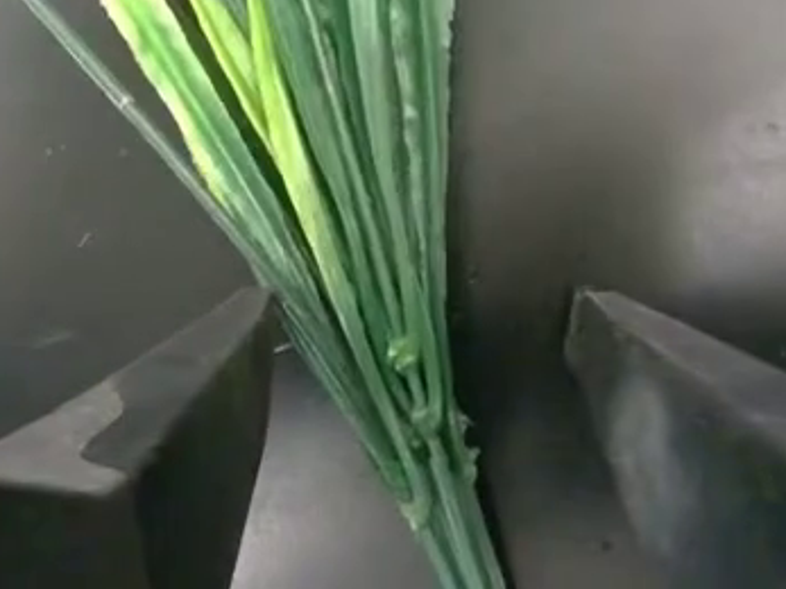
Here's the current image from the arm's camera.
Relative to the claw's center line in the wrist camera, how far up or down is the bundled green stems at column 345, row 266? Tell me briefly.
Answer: Go 0.8 centimetres up.
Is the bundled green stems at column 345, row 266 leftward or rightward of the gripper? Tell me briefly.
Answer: I'd say left.
